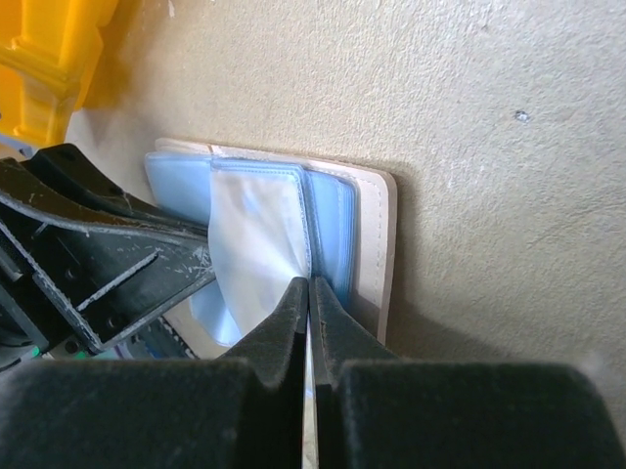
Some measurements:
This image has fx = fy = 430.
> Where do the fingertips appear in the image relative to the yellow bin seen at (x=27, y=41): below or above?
Below
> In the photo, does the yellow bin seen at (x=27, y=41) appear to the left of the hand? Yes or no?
Yes
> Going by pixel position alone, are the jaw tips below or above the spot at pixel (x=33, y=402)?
Above
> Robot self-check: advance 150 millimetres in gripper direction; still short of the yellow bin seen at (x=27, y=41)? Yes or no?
No
